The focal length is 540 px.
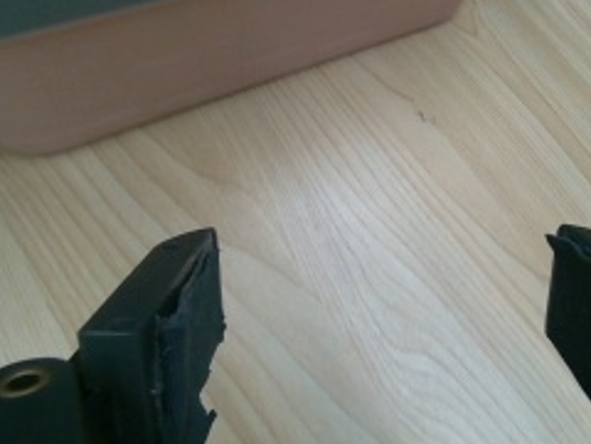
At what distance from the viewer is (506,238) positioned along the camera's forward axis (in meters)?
0.24

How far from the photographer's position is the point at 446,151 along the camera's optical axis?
9.97 inches

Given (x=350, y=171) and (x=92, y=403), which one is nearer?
(x=92, y=403)

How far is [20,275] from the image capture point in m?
0.20

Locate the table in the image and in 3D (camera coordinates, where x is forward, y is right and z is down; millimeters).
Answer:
[375,203], at (236, 36, -8)

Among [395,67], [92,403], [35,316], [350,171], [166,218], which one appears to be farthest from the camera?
[395,67]

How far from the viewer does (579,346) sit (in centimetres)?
8.5

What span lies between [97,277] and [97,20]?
91 millimetres

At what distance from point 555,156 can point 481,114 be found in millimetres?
43

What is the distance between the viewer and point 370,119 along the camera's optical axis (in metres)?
0.25

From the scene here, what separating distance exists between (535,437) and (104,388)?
19.2 cm

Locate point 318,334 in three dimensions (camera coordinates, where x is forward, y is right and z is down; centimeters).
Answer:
(20.8, 1.0, 4.4)

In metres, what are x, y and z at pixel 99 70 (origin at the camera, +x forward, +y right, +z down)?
(0.190, -0.066, -0.052)

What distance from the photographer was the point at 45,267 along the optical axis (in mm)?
205

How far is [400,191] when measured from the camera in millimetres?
240

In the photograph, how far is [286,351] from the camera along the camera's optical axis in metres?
0.20

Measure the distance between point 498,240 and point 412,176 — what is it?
49mm

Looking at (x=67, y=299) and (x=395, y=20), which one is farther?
(x=395, y=20)
